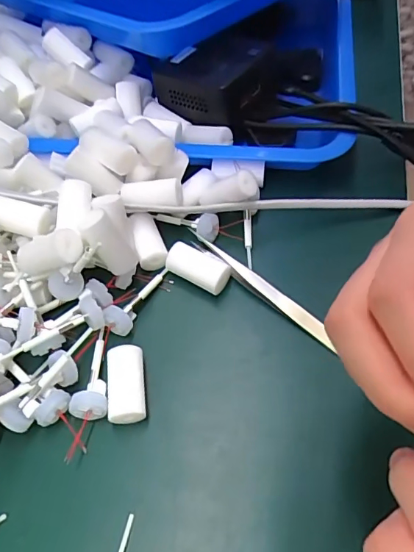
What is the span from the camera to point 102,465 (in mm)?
249

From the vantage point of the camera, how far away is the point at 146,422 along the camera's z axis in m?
0.26

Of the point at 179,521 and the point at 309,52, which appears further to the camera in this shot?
the point at 309,52

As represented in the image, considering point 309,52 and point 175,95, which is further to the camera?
point 309,52

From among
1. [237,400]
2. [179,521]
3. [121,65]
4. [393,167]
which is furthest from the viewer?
[121,65]

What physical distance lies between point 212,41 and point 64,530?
363mm

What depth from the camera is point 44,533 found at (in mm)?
234

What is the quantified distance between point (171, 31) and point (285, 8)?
0.17m

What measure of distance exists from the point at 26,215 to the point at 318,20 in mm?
370

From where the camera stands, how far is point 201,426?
25.7 cm

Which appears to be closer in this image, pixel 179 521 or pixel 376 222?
pixel 179 521

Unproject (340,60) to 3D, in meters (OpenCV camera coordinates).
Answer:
(0.138, -0.223, 0.476)

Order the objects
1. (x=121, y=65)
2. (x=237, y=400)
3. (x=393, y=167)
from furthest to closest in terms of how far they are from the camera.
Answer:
(x=121, y=65), (x=393, y=167), (x=237, y=400)

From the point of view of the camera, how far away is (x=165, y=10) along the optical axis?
0.38 meters

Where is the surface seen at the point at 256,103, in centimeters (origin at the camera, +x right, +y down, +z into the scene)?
(3.9, -13.8, 36.5)

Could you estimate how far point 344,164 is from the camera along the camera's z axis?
35.2 centimetres

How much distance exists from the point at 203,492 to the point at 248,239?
0.17m

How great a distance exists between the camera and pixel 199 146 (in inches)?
13.23

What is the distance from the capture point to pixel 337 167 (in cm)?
35.3

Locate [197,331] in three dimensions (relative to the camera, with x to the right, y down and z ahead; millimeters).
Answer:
(-6, 35, 292)

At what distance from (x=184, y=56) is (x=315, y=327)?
0.24 meters

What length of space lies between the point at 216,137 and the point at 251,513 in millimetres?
258

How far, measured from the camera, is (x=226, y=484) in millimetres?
240
